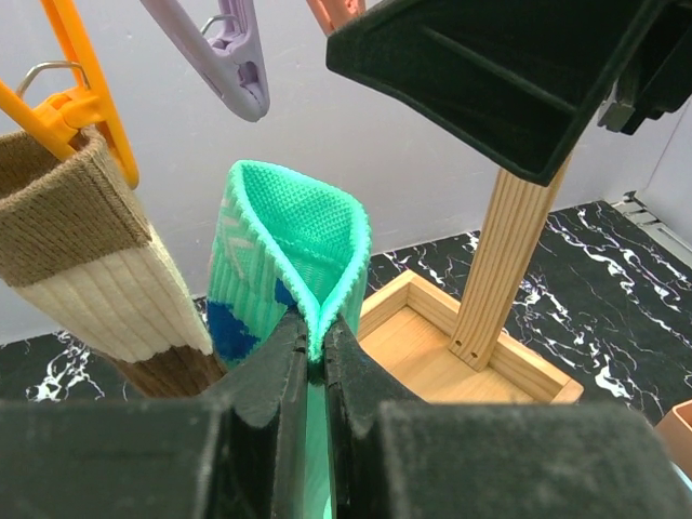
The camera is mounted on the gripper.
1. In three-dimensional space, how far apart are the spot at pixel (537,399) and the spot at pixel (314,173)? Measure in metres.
0.365 m
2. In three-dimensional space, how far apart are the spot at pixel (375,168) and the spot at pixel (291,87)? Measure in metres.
0.157 m
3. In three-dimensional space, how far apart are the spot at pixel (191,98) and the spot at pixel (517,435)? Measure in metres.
0.510 m
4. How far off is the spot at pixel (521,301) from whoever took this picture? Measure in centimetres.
63.0 cm
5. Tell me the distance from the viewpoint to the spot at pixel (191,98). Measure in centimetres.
47.8 cm
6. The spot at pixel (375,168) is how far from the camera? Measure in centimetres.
60.8 cm
